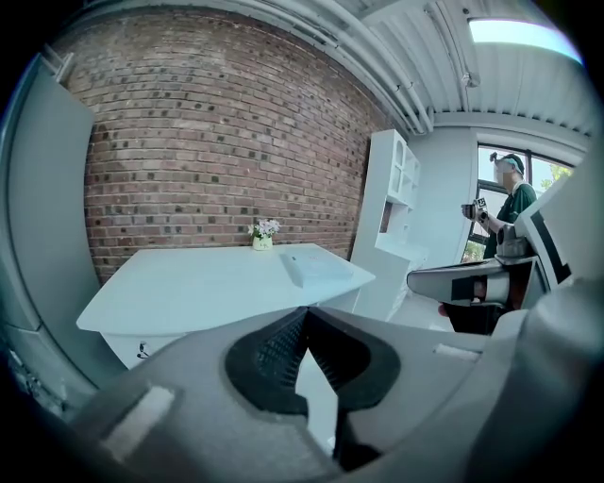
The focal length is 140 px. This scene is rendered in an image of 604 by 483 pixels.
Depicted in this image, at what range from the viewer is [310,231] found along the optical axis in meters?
1.170

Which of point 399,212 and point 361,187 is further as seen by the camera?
point 399,212

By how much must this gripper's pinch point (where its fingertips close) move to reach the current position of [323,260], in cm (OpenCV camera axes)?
(8.8, 5.1, 57.4)

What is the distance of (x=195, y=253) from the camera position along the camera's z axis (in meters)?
0.659

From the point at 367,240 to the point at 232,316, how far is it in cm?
130.0

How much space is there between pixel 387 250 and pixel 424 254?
23.07 inches

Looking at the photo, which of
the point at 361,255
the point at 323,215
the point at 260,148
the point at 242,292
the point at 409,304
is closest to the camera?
the point at 242,292

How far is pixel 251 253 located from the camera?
79.4 centimetres

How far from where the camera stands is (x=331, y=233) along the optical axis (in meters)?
1.316

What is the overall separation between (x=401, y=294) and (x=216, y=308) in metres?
1.523

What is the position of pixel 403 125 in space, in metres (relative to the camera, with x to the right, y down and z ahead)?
(1.575, -1.794, 1.609)

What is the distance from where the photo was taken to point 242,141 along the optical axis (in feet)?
2.277

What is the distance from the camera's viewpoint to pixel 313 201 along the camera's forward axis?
1.100 metres

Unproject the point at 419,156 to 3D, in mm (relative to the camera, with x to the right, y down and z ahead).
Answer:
(1752, -1262, 1614)

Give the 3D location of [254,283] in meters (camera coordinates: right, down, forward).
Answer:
(-0.190, 0.171, 0.523)

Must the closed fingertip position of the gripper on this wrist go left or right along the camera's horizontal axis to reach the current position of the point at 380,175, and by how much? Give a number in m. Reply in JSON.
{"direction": "right", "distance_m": 0.719}

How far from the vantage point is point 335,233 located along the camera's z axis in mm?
1344

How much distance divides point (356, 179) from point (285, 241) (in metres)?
0.932

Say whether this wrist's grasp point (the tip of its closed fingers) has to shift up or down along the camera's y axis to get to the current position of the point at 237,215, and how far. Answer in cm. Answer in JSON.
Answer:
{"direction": "up", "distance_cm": 19.9}

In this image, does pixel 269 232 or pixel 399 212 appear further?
pixel 399 212

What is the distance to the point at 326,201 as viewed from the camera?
3.842ft

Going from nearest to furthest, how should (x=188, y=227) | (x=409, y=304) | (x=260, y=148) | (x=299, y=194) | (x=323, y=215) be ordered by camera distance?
(x=188, y=227) < (x=260, y=148) < (x=299, y=194) < (x=323, y=215) < (x=409, y=304)

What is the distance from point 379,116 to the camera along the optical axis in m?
1.269

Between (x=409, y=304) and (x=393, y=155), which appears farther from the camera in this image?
(x=409, y=304)

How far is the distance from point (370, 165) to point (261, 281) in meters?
1.425

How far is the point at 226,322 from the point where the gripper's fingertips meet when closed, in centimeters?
34.8

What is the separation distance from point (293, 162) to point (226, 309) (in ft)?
3.069
